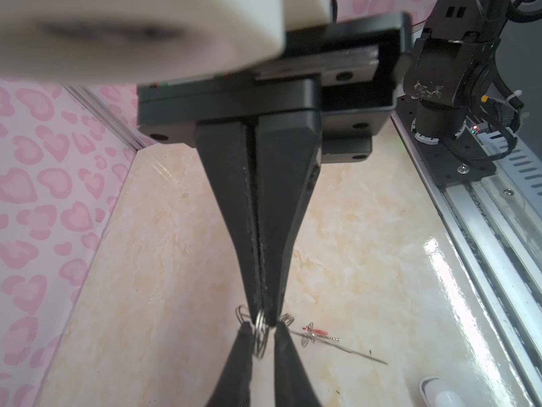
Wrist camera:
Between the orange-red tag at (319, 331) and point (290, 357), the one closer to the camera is point (290, 357).
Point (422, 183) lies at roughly 357 millimetres from the camera.
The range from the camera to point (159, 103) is 85 millimetres.
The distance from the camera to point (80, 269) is 535 millimetres.
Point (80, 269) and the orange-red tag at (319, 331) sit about 577 millimetres from each other.
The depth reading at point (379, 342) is 277 millimetres.
